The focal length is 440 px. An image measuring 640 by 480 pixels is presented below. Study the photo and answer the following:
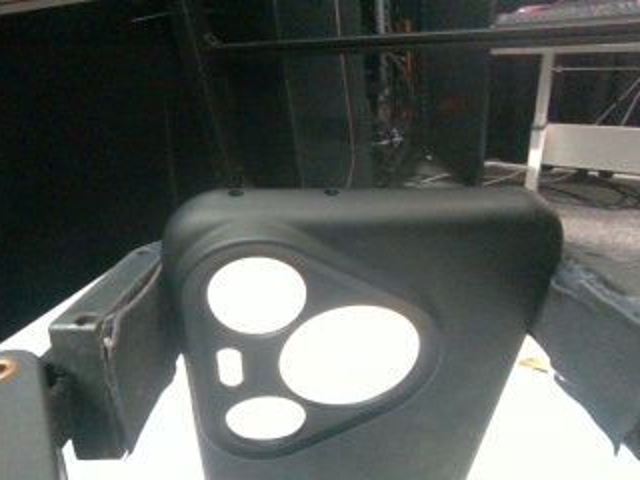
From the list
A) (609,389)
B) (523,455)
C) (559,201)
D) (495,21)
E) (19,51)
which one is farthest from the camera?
(559,201)

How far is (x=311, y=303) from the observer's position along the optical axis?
0.267 ft

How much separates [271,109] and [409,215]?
1.46 metres

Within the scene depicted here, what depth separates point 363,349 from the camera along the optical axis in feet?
0.28

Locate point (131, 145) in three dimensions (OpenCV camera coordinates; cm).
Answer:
(-58.8, -29.6, 134.1)

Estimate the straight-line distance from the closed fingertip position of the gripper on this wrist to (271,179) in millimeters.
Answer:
1560

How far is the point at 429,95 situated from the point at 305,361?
6.730 feet

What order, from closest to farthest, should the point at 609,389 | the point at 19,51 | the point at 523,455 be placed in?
1. the point at 609,389
2. the point at 523,455
3. the point at 19,51

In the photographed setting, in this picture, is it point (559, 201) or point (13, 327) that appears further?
point (559, 201)

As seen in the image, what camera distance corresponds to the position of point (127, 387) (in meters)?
0.07

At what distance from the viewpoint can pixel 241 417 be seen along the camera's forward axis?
0.09m

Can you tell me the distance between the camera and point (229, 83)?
1.48 m

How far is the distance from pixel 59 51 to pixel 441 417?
4.330 feet

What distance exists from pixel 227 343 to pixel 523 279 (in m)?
0.06

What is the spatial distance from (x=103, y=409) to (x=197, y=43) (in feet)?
4.89

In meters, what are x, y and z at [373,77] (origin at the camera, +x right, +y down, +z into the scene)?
(0.232, -0.713, 1.899)

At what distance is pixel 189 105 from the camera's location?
1513 mm

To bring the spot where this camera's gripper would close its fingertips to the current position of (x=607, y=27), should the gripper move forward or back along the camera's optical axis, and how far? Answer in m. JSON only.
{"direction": "forward", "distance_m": 0.684}

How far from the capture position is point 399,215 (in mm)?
79

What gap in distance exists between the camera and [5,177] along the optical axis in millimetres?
1037

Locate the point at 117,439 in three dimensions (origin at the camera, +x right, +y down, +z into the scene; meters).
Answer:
(-0.033, 0.033, 0.071)

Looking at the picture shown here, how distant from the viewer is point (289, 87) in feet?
4.52

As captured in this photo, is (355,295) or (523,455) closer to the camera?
(355,295)

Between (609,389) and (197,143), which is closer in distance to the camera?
(609,389)

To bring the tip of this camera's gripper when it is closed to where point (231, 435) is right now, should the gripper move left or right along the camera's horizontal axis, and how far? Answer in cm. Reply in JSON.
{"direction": "left", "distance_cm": 2.7}

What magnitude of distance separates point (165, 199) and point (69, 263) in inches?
15.26

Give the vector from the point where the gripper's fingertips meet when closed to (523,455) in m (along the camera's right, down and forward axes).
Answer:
(0.144, 0.155, 0.212)
